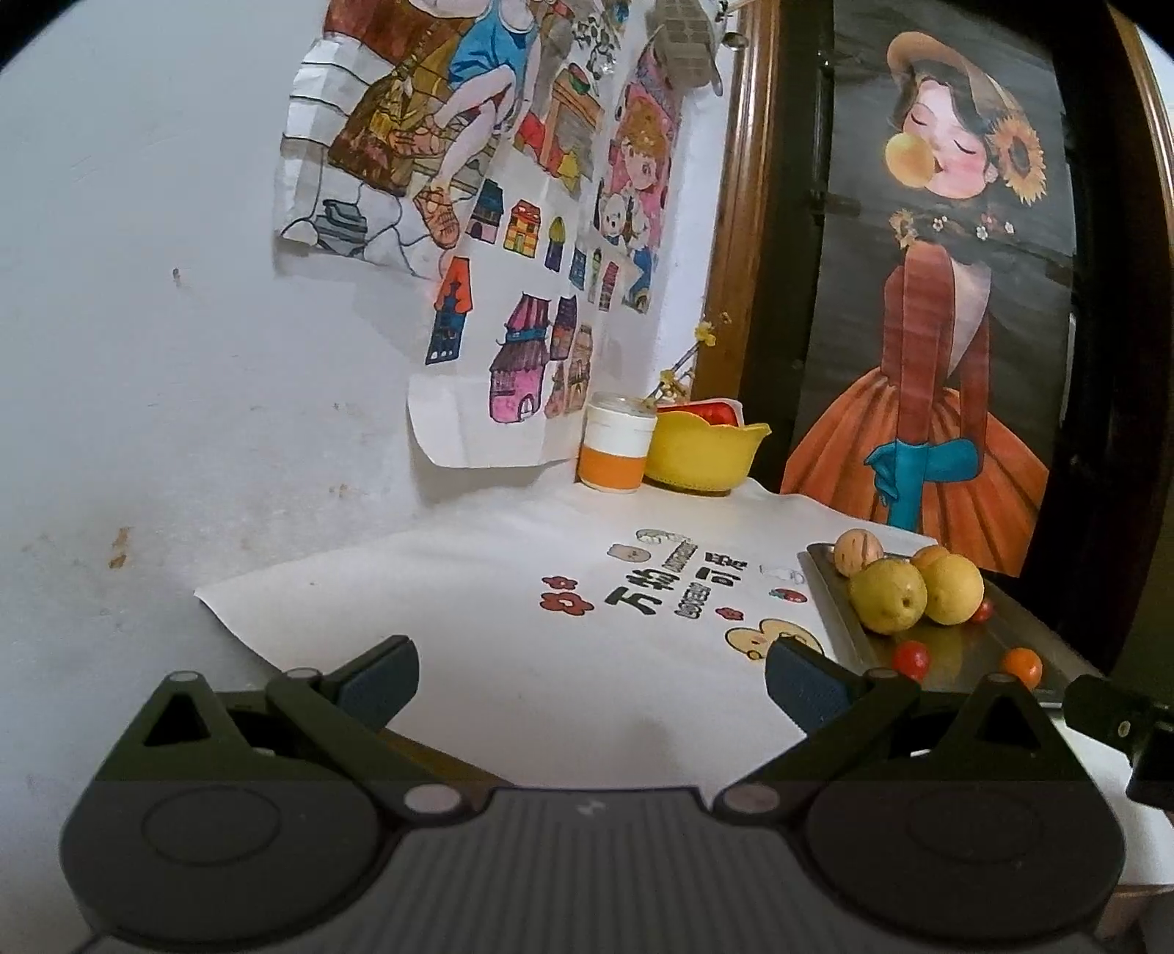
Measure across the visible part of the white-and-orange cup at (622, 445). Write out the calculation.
Real size ≈ 7.7 cm
Opposite edges: (583, 437), (648, 451)
Size in the image = sqrt((648 - 583)^2 + (451 - 437)^2) = 66 px
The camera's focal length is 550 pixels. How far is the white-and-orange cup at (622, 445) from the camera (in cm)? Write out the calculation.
Distance from the camera = focal length * real size / size in the image = 550 * 7.7 / 66 = 64.2 cm
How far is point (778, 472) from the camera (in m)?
1.052
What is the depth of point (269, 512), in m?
0.260
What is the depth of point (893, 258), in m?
0.889
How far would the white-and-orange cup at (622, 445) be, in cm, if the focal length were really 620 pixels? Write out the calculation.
Distance from the camera = focal length * real size / size in the image = 620 * 7.7 / 66 = 72.3 cm
